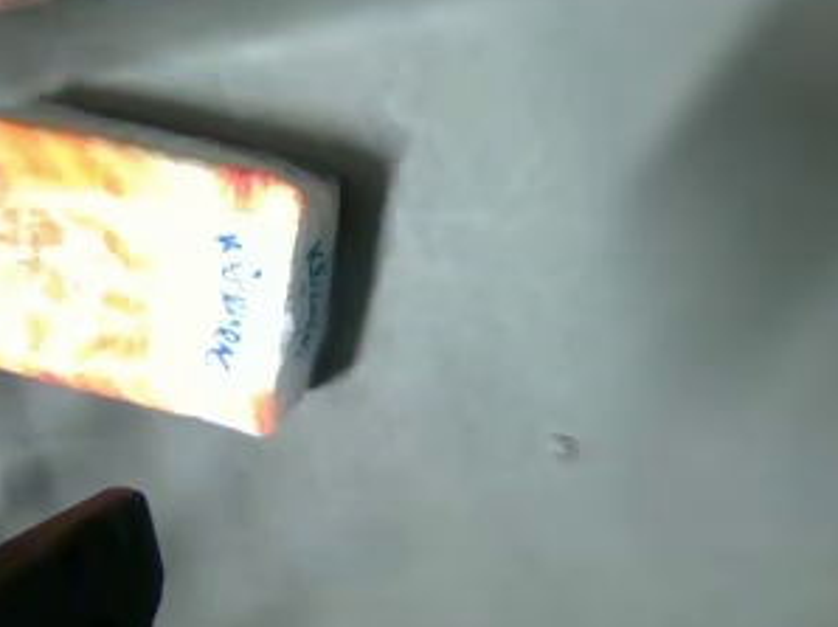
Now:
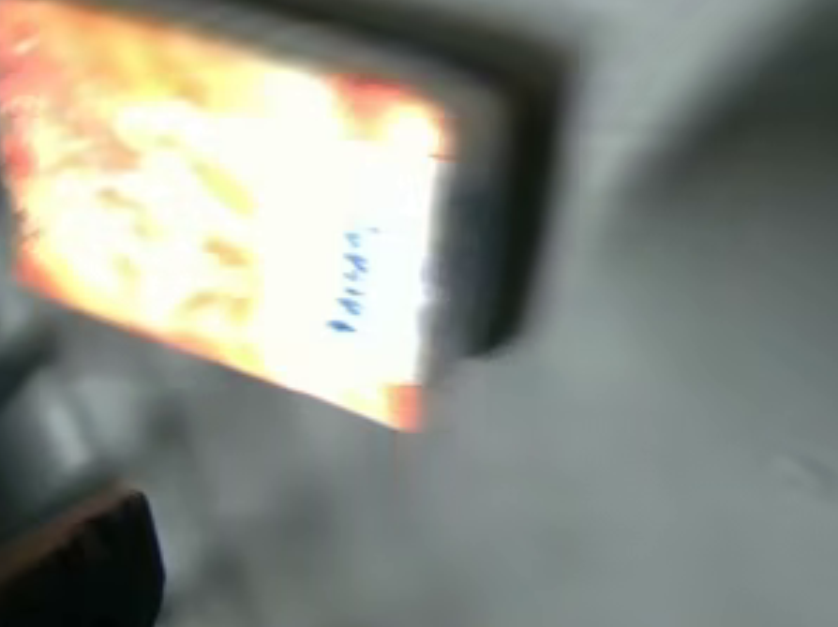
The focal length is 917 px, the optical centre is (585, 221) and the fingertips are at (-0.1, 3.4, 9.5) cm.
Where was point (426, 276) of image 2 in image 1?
[288, 310]
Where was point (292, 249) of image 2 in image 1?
[181, 296]
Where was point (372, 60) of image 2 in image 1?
[245, 160]
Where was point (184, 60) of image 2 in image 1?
[104, 161]
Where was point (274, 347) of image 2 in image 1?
[160, 378]
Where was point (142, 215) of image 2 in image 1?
[56, 279]
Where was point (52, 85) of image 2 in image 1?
out of view
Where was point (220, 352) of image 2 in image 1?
[115, 387]
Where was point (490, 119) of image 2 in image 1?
[330, 201]
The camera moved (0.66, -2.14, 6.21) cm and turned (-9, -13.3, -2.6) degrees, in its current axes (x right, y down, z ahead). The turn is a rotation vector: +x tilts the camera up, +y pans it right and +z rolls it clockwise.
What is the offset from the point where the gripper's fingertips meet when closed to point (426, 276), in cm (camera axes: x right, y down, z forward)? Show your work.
Match in image 1: (288, 310)
Lens distortion: small
With the camera's turn undone = (288, 310) rotated by (9, 13.3, 2.6) degrees = (511, 156)
Shift in y = 156 - 276 = -120 px
Pixels from centre = 156 - 221 = -65 px
Depth = (focal length * move down - pixels from centre * move ahead) / shift = (917 * (-2.14) - (-65) * 6.21) / (-120) = (-1962.38 - (-403.65)) / (-120) = -1558.73 / (-120) = 13.0 cm
Right of the camera = (x - centre x) * depth / focal length = (426 - 585) * 13.0 / 917 = -2.3 cm
Down from the camera = (y - centre y) * depth / focal length = (276 - 221) * 13.0 / 917 = 0.8 cm
From the fingertips = (right, down, depth) - fingertips = (-2.3, 0.8, 13.0) - (-0.1, 3.4, 9.5) = (-2.2, -2.6, 3.5) cm
Is that point where the fingertips would close? no
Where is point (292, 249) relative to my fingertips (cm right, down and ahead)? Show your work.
Match in image 1: (181, 296)
Lens distortion: small
With the camera's turn undone = (181, 296) rotated by (9, 13.3, 2.6) degrees = (416, 138)
Shift in x = 416 - 292 = 124 px
Pixels from centre = 416 - 585 = -169 px
Depth = (focal length * move right - pixels from centre * move ahead) / shift = (917 * 0.66 - (-169) * 6.21) / 124 = (605.22 - (-1049.49)) / 124 = 1654.71 / 124 = 13.3 cm
Right of the camera = (x - centre x) * depth / focal length = (292 - 585) * 13.3 / 917 = -4.2 cm
Down from the camera = (y - centre y) * depth / focal length = (249 - 221) * 13.3 / 917 = 0.4 cm
From the fingertips = (right, down, depth) - fingertips = (-4.2, 0.4, 13.3) - (-0.1, 3.4, 9.5) = (-4.1, -3.0, 3.8) cm
Is that point where the fingertips would close? no
